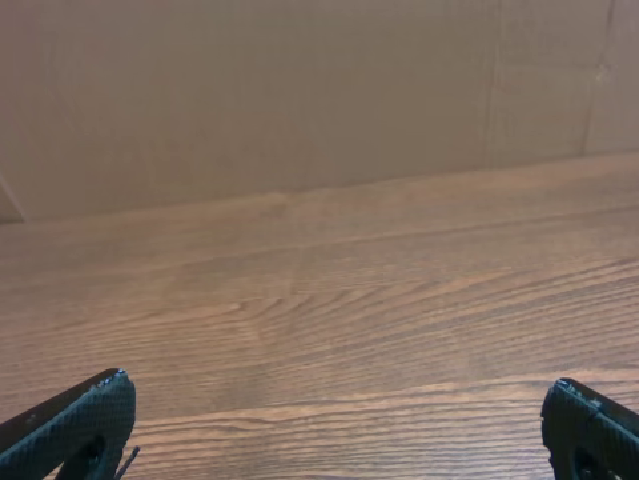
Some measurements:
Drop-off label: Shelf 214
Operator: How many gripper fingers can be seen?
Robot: Two gripper fingers can be seen.
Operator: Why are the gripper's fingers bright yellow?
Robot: They aren't yellow; they're dark.
Operator: What distance is the brown cardboard wall located at column 316, row 94 from the camera at? Roughly is fine. Answer in a sentence.
Robot: From the viewpoint of this photo, the brown cardboard wall located at column 316, row 94 is 55 centimetres away.
Operator: how far past the spot at pixel column 304, row 422 is the spot at pixel column 143, row 78, depth-wise
Roughly is fine. Answer in a sentence.
Robot: The depth offset of the spot at pixel column 143, row 78 relative to the spot at pixel column 304, row 422 is 25 centimetres.
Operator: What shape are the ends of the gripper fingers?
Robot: The ends of the gripper fingers are blunt and rounded.
Operator: What distance separates the spot at pixel column 405, row 43 from the camera? Roughly is fine. Answer in a sentence.
Robot: The range from the camera to the spot at pixel column 405, row 43 is 52 centimetres.
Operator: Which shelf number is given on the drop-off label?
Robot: Shelf 214
Operator: Let me know the depth of the spot at pixel column 147, row 380. Roughly is fine. Answer in a sentence.
Robot: The depth of the spot at pixel column 147, row 380 is 34 centimetres.
